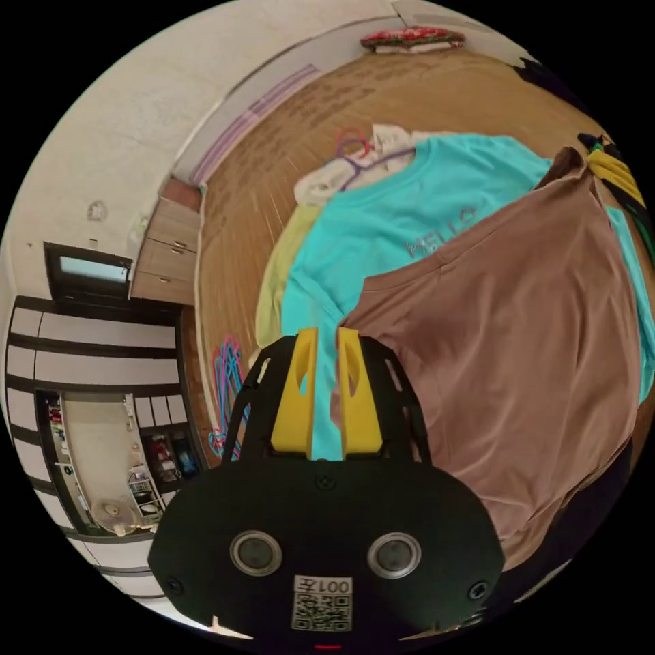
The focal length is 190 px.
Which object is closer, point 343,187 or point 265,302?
point 343,187

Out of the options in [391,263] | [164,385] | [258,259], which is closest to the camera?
[391,263]

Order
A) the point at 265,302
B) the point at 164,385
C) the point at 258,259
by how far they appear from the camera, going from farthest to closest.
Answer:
the point at 164,385, the point at 258,259, the point at 265,302

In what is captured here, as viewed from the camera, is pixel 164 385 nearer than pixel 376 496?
No

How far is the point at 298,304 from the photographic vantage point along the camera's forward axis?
1.164ft

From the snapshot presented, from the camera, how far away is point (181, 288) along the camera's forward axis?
5.154ft

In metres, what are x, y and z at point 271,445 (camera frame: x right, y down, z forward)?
(-0.021, 0.041, 0.062)

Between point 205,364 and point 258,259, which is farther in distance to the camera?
point 205,364

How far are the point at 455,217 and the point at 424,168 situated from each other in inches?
4.76

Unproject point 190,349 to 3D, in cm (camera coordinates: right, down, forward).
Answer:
(-187.8, 23.0, 217.0)

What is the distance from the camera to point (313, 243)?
0.35 metres

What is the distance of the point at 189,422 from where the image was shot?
1.92 meters

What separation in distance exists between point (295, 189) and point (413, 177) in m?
0.27

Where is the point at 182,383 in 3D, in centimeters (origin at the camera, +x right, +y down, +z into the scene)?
(-200.4, 69.4, 210.0)

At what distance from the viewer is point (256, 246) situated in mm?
523

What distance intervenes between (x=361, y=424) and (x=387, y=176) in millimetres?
396

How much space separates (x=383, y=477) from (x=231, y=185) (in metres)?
1.21

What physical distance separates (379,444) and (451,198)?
0.34 metres

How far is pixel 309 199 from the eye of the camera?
1.148 feet

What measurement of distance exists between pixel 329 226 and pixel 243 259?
36.4 cm

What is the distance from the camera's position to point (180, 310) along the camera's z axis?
2451mm

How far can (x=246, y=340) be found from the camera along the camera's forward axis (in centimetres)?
49.3

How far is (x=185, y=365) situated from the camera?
2251 millimetres
